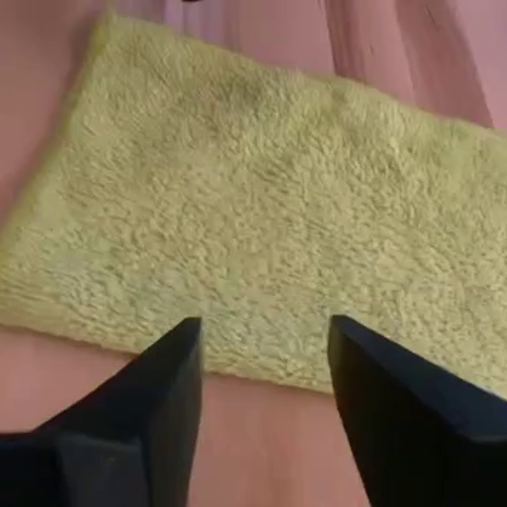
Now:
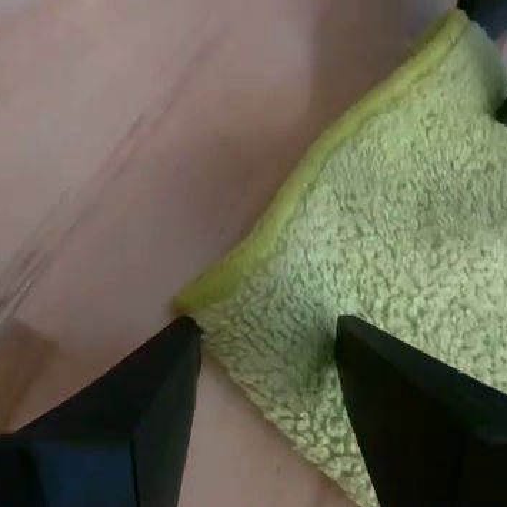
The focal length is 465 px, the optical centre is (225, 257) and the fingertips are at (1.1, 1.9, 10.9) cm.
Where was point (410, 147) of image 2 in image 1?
[111, 119]
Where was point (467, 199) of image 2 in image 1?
[169, 132]
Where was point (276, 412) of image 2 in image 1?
[72, 329]
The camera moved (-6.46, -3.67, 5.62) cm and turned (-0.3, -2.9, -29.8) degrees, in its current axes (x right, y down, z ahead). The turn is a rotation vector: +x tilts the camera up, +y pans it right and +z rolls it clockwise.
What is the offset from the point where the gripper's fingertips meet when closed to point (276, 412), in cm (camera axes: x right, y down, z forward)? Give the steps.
Match in image 1: (72, 329)
Lens distortion: small
With the camera's turn undone = (72, 329) rotated by (0.3, 2.9, 29.8) degrees = (82, 247)
Disparity in x = 82 - 276 = -194 px
Pixels from centre = 82 - 225 = -143 px
Depth = (focal length * move right - pixels from centre * move ahead) / disparity = (465 * (-6.46) - (-143) * 5.62) / (-194) = (-3003.9 - (-803.66)) / (-194) = -2200.24 / (-194) = 11.3 cm
Right of the camera = (x - centre x) * depth / focal length = (276 - 225) * 11.3 / 465 = 1.2 cm
Down from the camera = (y - centre y) * depth / focal length = (412 - 257) * 11.3 / 465 = 3.8 cm
Offset = (right, down, depth) - fingertips = (1.2, 3.8, 11.3) - (1.1, 1.9, 10.9) = (0.1, 1.9, 0.4) cm
Between the fingers? no
